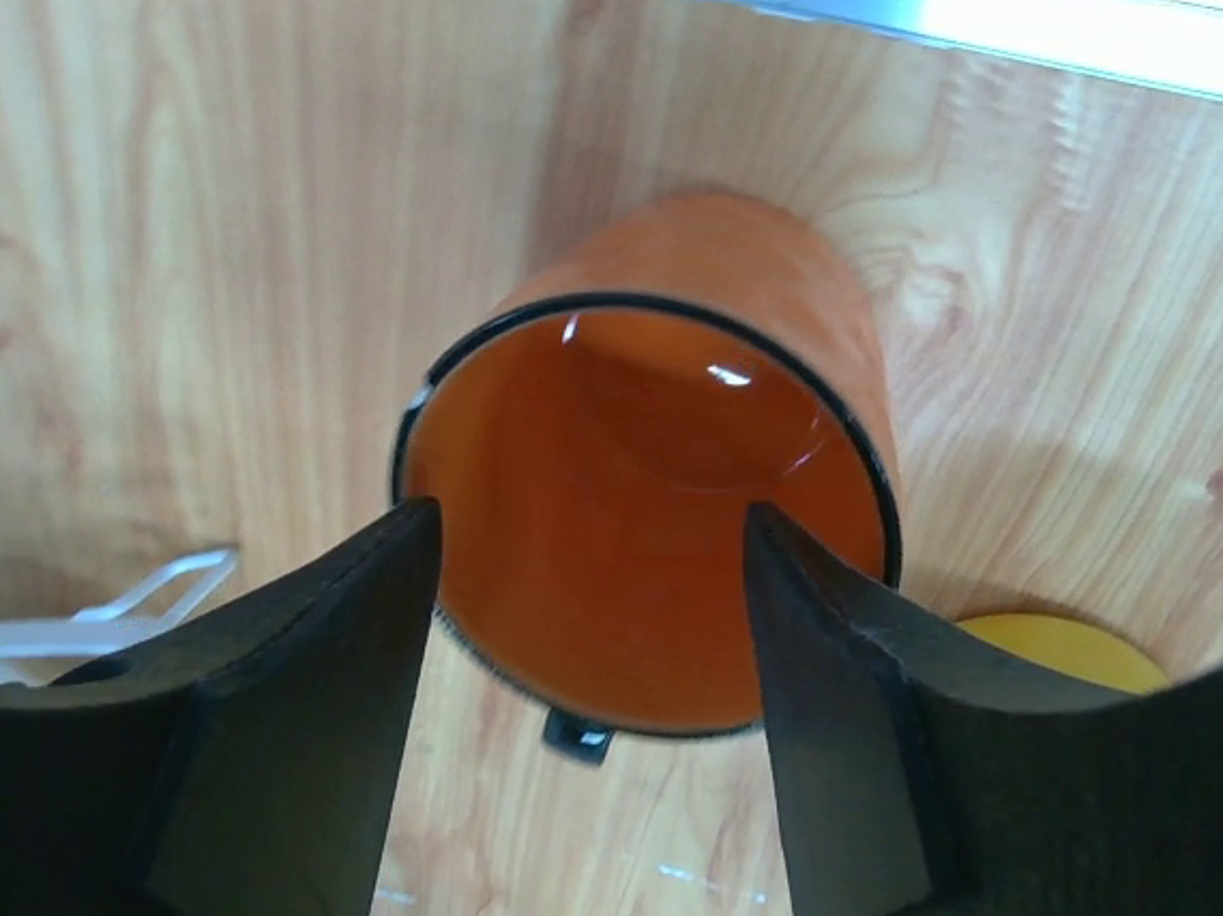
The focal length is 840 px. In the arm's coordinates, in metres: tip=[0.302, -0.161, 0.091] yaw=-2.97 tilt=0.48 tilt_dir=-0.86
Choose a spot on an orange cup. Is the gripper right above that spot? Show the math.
Orange cup: at (685, 374)
Spot straight below the gripper: (669, 373)
Error right in the picture ≈ 0.003 m
Error up in the picture ≈ -0.001 m
Picture right, in the arm's axes = (cos(yaw), sin(yaw)) = (cos(-2.97), sin(-2.97)) = (-0.985, -0.171)
Picture up, in the arm's axes = (-sin(yaw), cos(yaw)) = (0.171, -0.985)
Move = error right * picture right + error up * picture up = 0.003 * (-0.985, -0.171) + (-0.001) * (0.171, -0.985) = (-0.003, 0.000) m
New position = tip + move = (0.302, -0.161) + (-0.003, 0.000) = (0.299, -0.161) m
Length of the move = sqrt((-0.003)^2 + 0.000^2) = 0.003 m
Lined up (within 0.02 m)? 0.003 < 0.02, so yes
